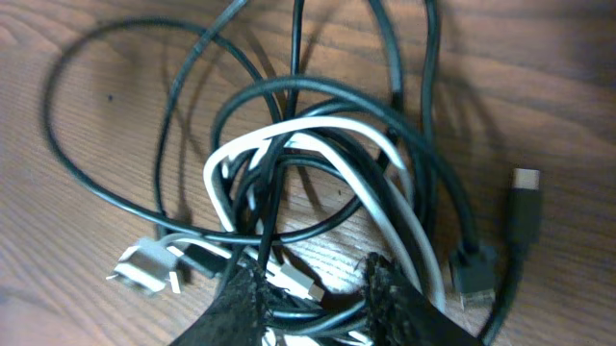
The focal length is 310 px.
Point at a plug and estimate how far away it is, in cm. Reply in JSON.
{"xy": [144, 270], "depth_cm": 15.9}
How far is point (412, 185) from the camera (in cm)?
11.5
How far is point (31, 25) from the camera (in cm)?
27.8
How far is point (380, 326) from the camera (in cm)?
8.0
